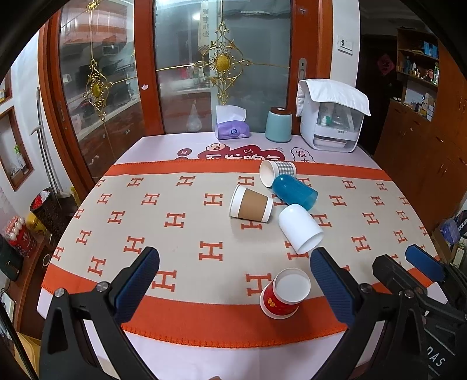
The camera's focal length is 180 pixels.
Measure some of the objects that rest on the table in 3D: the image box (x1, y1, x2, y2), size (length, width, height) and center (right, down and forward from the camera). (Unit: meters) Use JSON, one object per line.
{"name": "red paper cup", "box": [260, 268, 311, 319], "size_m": [0.063, 0.057, 0.075], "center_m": [0.076, 0.160, 0.227]}
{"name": "white plastic cup", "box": [278, 204, 324, 254], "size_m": [0.085, 0.063, 0.060], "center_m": [0.130, 0.079, 0.337]}
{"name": "brown paper cup", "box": [230, 185, 273, 222], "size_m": [0.084, 0.048, 0.065], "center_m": [0.038, 0.041, 0.378]}

